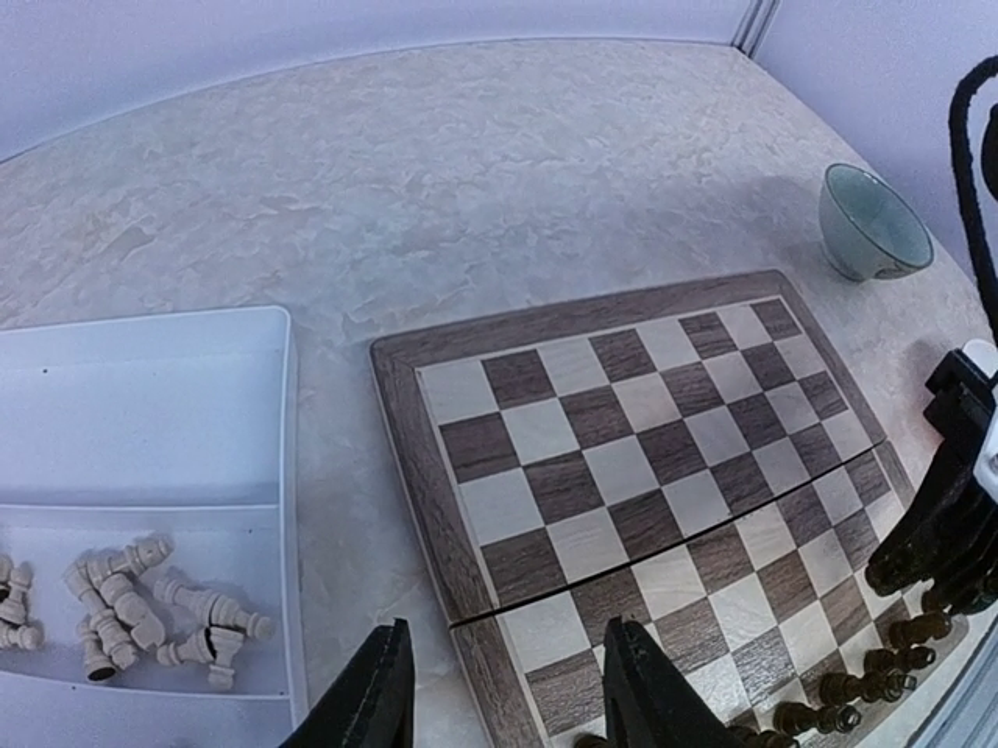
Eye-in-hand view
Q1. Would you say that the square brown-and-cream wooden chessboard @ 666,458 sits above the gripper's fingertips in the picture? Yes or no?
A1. Yes

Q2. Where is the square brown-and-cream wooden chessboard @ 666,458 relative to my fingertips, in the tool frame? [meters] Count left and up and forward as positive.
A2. (-0.082, -0.066, 0.155)

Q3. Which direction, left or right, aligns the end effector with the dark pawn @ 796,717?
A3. right

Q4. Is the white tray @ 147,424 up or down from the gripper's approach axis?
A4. down

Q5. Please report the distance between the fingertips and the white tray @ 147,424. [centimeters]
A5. 24.8

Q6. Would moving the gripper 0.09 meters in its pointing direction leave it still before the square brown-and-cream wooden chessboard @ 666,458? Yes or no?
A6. Yes

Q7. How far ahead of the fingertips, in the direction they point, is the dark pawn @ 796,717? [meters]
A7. 0.039

